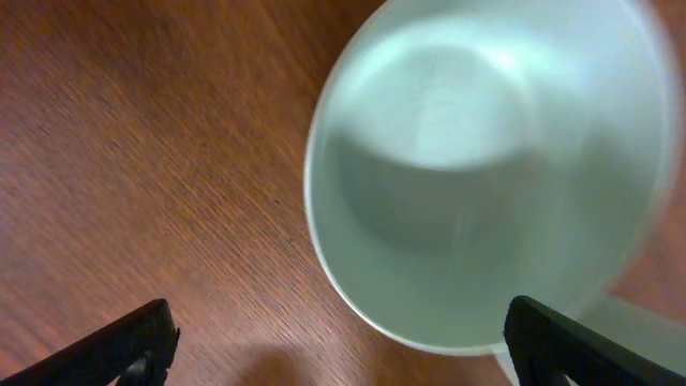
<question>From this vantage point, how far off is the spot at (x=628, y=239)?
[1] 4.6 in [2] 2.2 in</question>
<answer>1</answer>
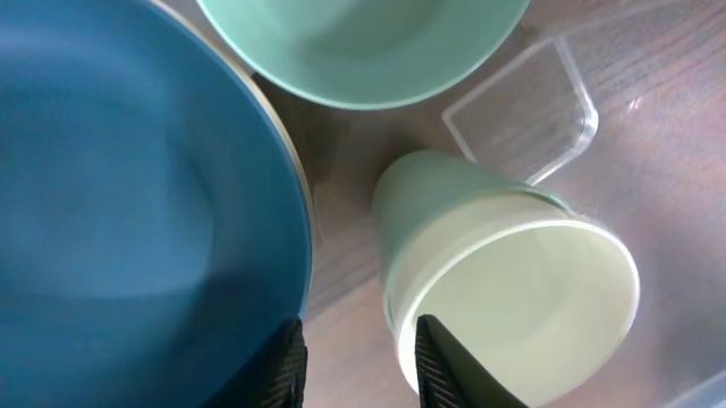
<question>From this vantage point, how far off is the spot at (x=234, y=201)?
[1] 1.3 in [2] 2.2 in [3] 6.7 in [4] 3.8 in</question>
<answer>3</answer>
